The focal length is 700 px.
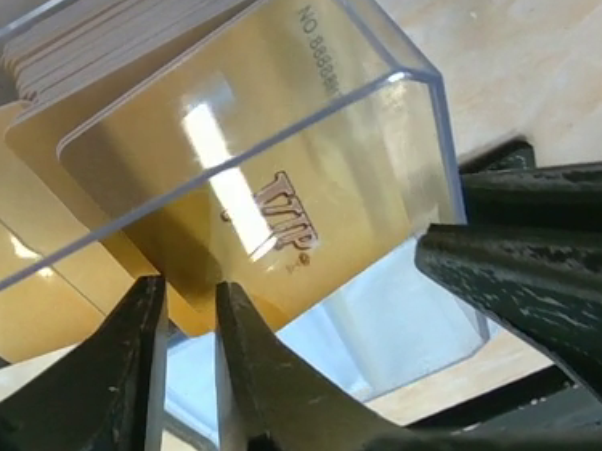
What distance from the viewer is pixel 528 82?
20.2 cm

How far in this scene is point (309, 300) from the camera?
0.173 m

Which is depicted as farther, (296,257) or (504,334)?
(504,334)

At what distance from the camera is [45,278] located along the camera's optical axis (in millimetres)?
162

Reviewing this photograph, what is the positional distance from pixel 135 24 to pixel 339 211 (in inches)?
2.34

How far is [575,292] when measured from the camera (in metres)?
0.100

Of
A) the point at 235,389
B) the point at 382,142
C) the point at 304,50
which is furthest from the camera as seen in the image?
the point at 382,142

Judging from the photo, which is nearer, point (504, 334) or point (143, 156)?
point (143, 156)

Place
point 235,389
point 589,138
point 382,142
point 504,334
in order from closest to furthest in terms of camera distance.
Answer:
point 235,389 < point 382,142 < point 589,138 < point 504,334

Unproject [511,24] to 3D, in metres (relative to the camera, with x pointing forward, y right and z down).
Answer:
(0.183, 0.052, -0.051)

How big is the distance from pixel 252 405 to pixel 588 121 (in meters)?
0.179

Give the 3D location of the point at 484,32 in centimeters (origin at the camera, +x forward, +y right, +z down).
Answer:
(18.2, 4.5, -4.8)

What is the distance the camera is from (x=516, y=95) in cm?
20.5

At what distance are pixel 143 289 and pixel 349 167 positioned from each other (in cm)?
4.8

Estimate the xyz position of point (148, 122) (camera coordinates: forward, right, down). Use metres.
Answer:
(0.118, -0.027, -0.018)

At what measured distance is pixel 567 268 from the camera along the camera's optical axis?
0.333 feet

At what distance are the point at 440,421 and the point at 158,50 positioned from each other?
1.043 ft

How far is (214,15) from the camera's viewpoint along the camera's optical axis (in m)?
0.114

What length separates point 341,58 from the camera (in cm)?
12.2

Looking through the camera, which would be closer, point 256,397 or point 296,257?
point 256,397

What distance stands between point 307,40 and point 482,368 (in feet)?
0.858

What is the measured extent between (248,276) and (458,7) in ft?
0.269

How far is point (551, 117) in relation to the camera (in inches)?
8.62
